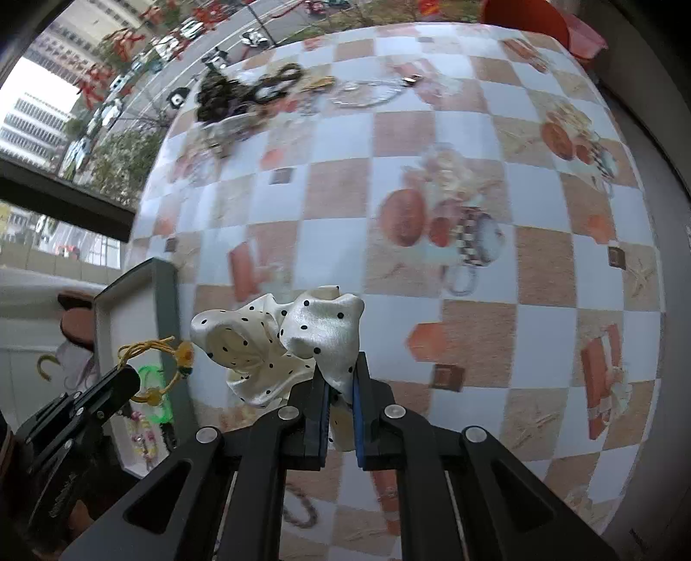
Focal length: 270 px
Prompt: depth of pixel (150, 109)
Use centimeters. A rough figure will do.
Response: About 250 cm from the camera.

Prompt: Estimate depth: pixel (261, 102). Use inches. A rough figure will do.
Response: The depth is 11 in.

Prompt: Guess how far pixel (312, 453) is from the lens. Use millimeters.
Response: Pixel (312, 453) sits about 64 mm away.

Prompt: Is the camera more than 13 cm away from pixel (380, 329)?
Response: Yes.

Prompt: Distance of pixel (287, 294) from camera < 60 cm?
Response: Yes.

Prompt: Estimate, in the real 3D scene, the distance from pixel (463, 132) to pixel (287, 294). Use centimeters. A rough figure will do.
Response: Estimated: 23 cm.

